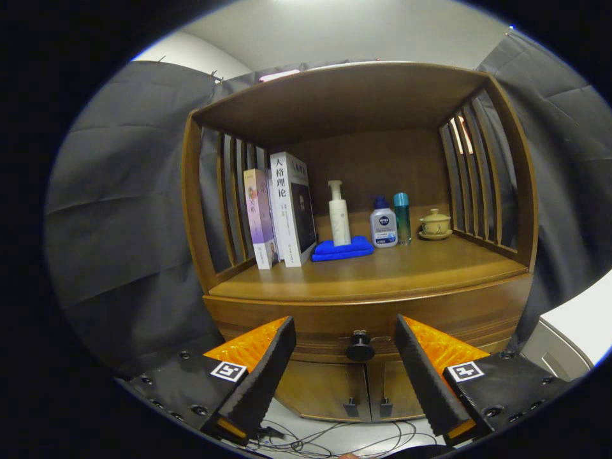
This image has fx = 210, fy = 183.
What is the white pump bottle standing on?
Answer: The white pump bottle is standing on a folded blue cloth.
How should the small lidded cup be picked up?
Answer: Gently, keeping it upright so the lid stays on
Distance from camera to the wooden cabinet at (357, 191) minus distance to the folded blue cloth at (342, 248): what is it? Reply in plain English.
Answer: Roughly 0.128 m farther from the camera.
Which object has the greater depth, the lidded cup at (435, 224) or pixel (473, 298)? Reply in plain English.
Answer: The lidded cup at (435, 224), it's more distant.
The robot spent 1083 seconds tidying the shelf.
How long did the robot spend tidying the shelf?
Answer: The robot spent 1083 seconds tidying the shelf.
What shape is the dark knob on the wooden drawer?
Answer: Round
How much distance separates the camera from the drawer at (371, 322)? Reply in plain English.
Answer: Around 0.240 m.
